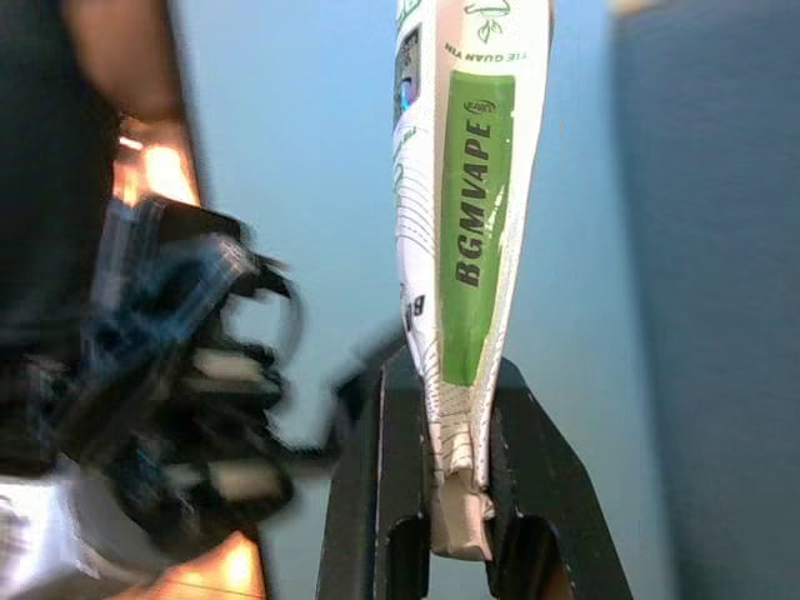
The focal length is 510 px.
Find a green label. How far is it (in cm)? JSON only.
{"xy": [476, 175], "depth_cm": 8.5}
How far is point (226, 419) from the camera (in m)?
0.141
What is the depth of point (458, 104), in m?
0.087
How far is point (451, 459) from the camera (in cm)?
7.6
